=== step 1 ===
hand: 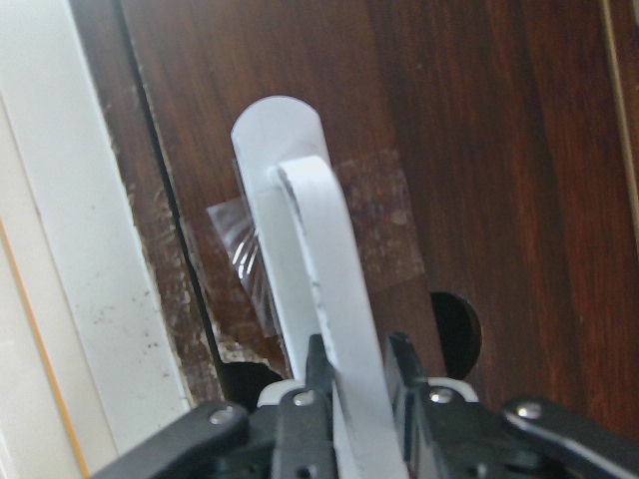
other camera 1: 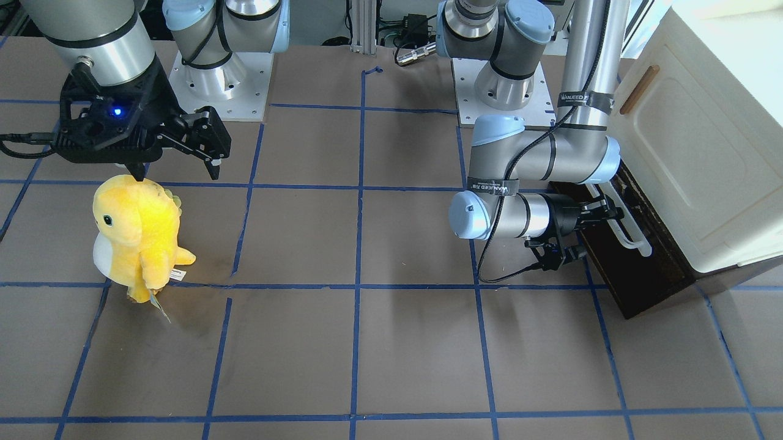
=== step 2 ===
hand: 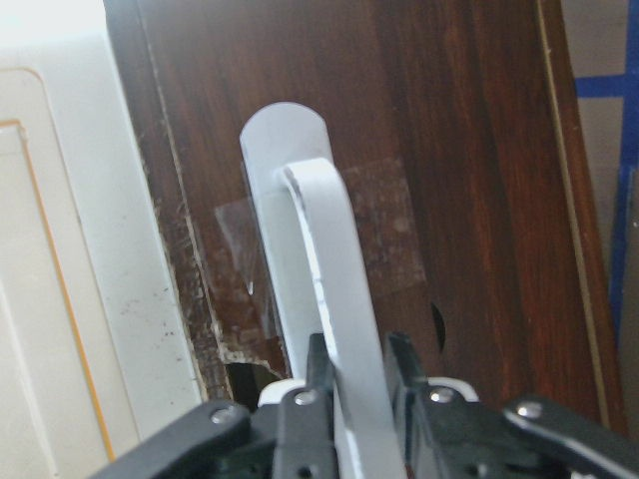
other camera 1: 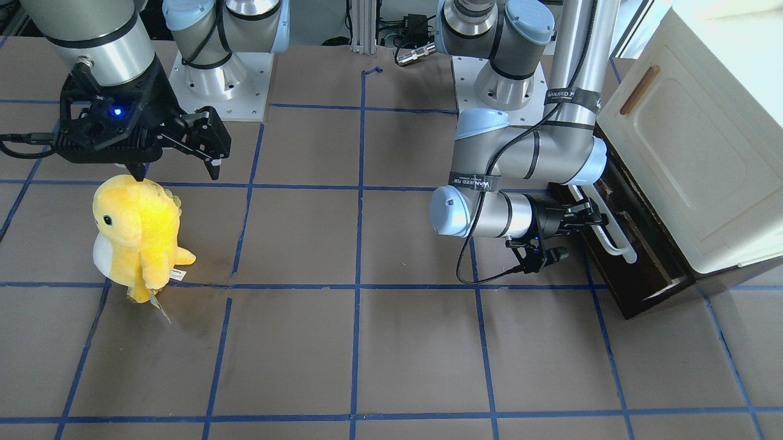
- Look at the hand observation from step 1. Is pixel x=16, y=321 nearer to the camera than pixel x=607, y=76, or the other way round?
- Pixel x=16, y=321
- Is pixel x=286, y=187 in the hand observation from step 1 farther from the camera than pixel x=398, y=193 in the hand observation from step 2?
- No
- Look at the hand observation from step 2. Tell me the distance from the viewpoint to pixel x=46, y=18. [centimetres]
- Approximately 17.7 cm
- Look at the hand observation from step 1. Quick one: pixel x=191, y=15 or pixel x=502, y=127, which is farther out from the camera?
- Pixel x=502, y=127
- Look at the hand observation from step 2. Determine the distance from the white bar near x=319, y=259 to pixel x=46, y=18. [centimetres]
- Approximately 14.5 cm
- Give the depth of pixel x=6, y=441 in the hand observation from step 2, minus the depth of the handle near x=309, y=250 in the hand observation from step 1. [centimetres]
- 4.8 cm
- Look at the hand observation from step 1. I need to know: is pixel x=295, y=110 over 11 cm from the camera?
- Yes
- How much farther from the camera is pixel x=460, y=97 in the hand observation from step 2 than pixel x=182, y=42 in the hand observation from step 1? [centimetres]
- 6.4 cm
